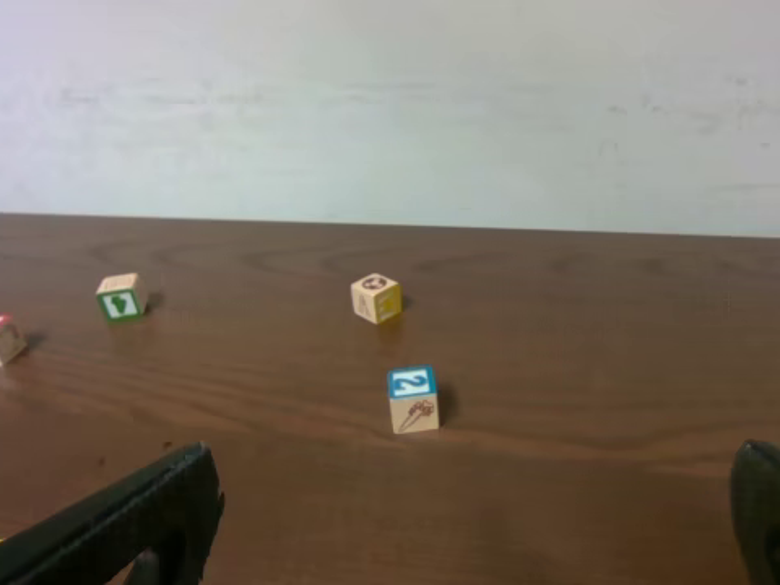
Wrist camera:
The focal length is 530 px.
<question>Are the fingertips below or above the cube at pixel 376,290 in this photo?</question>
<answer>below</answer>
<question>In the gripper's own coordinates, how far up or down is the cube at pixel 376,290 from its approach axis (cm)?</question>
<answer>down 11.3 cm</answer>
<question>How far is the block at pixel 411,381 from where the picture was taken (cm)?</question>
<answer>33.9 cm</answer>
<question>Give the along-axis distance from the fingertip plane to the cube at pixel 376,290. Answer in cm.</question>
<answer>33.3 cm</answer>
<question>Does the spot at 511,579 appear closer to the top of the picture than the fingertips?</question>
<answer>no</answer>
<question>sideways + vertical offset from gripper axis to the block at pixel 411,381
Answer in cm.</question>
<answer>left 3.6 cm, down 12.2 cm</answer>
